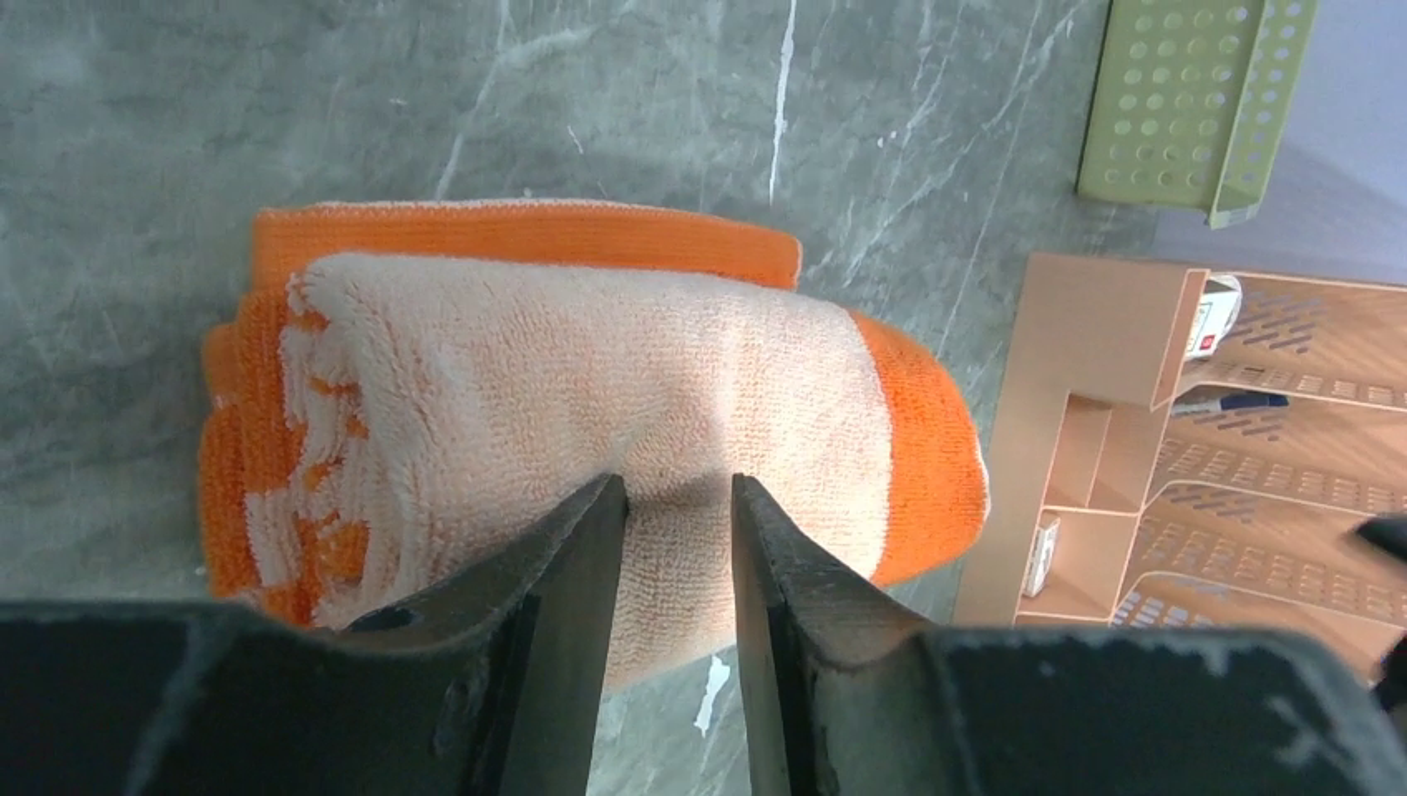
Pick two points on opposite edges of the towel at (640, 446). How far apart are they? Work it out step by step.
Physical size ≈ 19.1 cm
Endpoints: (206, 427), (980, 461)
Size in the image = √((980 − 206)² + (461 − 427)²) = 775 px
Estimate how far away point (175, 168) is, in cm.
13.1
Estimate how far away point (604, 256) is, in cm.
18.4
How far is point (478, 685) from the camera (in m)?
0.05
